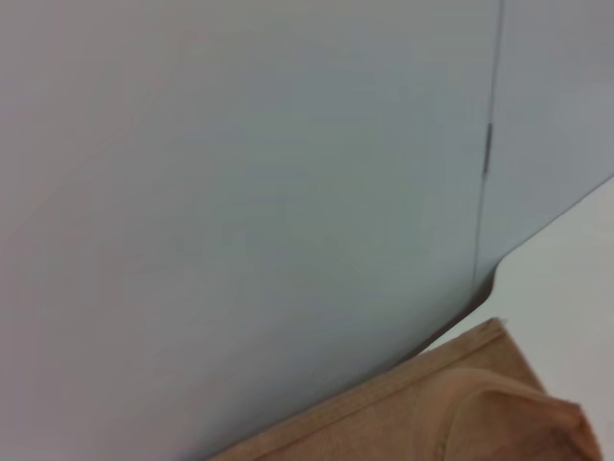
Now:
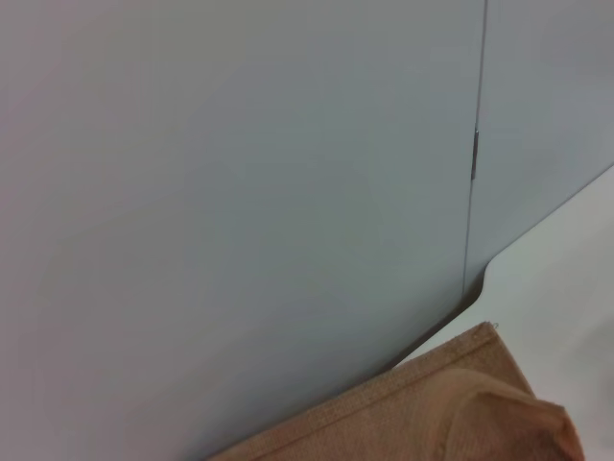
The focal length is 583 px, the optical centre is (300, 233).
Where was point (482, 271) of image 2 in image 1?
[493, 269]
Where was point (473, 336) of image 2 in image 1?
[481, 332]
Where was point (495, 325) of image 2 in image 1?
[504, 320]
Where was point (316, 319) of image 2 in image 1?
[321, 315]
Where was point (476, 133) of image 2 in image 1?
[489, 124]
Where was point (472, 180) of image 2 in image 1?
[482, 174]
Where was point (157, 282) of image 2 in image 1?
[159, 274]
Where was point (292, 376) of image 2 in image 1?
[297, 373]
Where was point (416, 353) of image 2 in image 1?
[424, 351]
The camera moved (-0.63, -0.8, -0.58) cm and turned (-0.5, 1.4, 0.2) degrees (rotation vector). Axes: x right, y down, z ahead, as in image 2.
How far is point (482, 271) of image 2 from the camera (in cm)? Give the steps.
Match in image 1: (493, 269)
Lens distortion: small
Corrected for the turn = (493, 269) rotated by (0.5, -1.4, -0.2) degrees = (477, 263)
Shift in y = 263 − 271 = -8 px, too small to triangulate
Depth by eye ≈ 58.0 cm
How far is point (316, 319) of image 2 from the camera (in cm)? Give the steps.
Match in image 1: (321, 315)
Lens distortion: small
Corrected for the turn = (321, 315) rotated by (0.5, -1.4, -0.2) degrees = (307, 310)
Shift in x = 307 − 316 = -9 px, too small to triangulate
Depth by eye ≈ 46.4 cm
